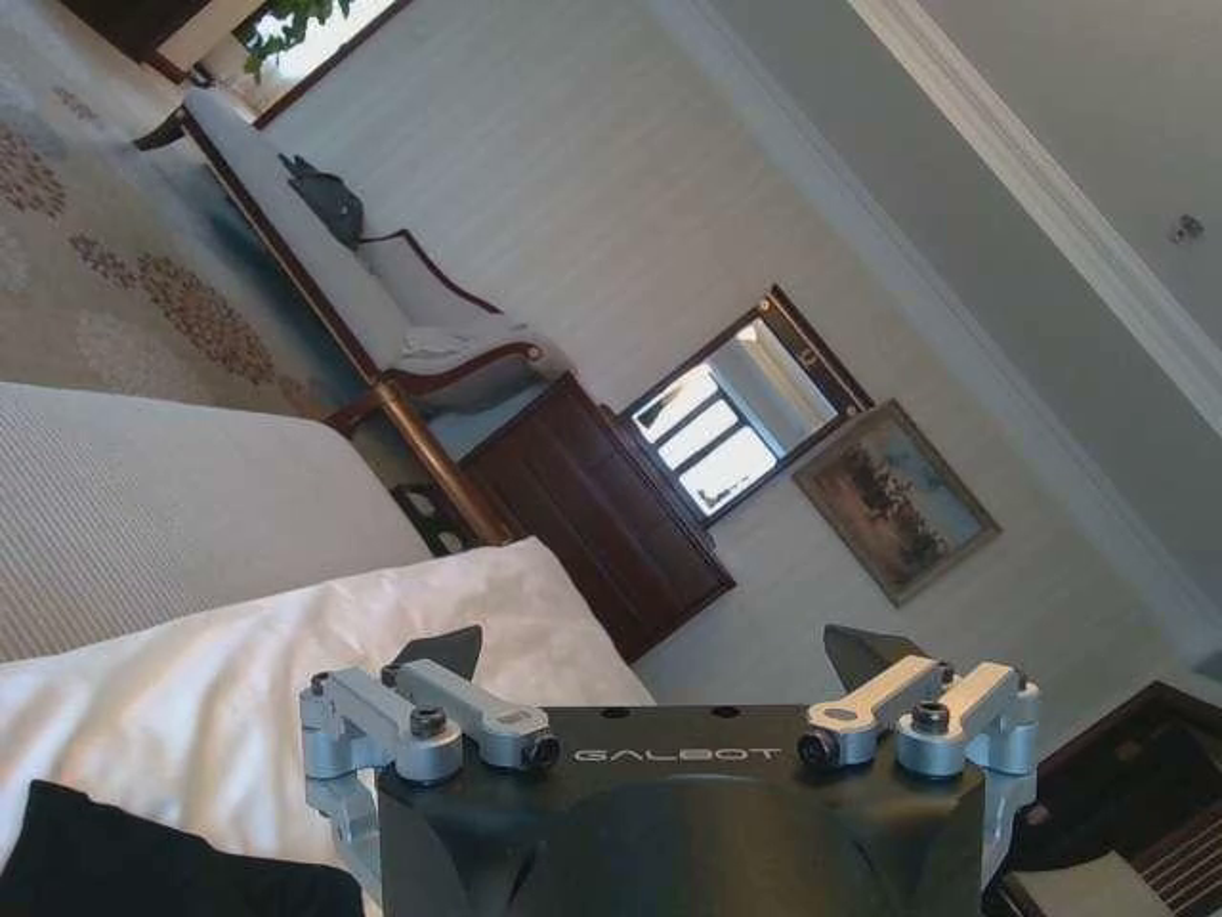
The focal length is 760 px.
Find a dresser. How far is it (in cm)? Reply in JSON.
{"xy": [569, 482], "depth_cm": 324.8}
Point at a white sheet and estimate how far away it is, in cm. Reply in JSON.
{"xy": [167, 721], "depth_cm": 51.7}
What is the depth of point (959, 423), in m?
3.546
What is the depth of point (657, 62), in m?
3.676
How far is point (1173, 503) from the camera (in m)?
3.081
